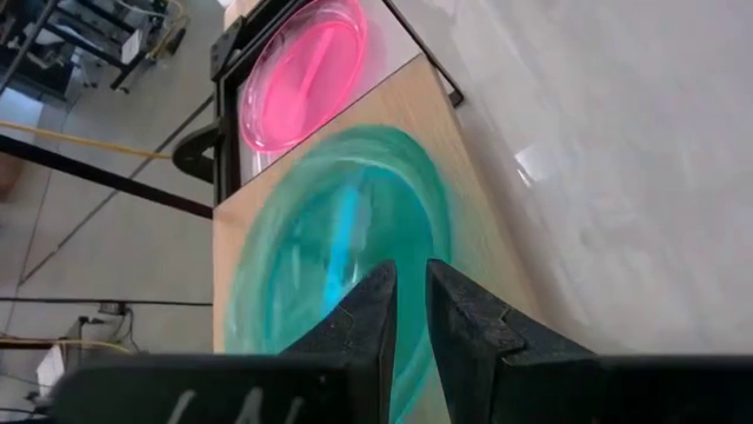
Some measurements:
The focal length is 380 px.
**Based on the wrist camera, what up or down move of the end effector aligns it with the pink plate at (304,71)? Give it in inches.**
It's 2.4 in up.

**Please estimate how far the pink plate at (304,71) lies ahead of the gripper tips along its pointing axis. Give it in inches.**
The pink plate at (304,71) is 11.5 in ahead.

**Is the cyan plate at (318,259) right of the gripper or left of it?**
Pretty sure it's left.

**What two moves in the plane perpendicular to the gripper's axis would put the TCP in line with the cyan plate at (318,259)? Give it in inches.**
It's 1.8 in left and 1.7 in down in the gripper's frame.

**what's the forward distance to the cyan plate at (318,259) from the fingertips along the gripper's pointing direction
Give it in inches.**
About 3.9 in, forward only.

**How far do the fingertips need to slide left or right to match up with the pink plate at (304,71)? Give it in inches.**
Close to 3.3 in left.

